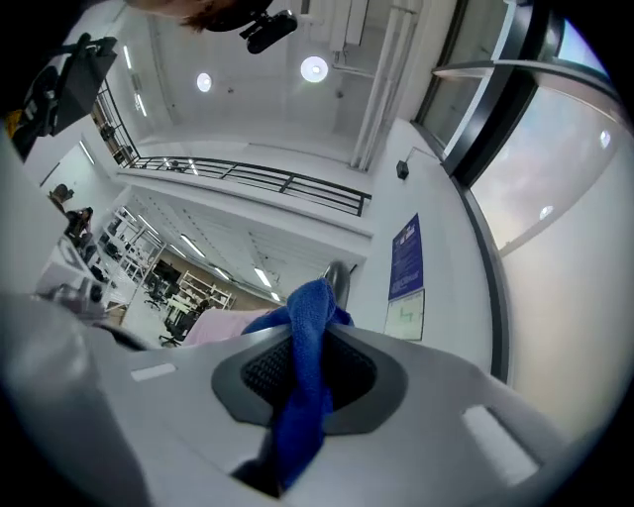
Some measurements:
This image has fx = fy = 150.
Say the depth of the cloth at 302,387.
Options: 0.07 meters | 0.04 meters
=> 0.07 meters
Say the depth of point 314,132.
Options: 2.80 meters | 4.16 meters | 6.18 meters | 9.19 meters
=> 2.80 meters
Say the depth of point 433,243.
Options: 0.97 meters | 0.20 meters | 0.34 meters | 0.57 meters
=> 0.57 meters
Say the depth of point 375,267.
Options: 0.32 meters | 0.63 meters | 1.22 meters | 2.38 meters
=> 1.22 meters
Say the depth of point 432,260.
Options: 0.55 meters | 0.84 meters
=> 0.55 meters
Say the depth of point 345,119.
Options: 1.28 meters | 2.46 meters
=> 2.46 meters
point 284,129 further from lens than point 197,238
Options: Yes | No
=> No
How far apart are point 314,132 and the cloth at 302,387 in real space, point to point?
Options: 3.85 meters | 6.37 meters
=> 3.85 meters
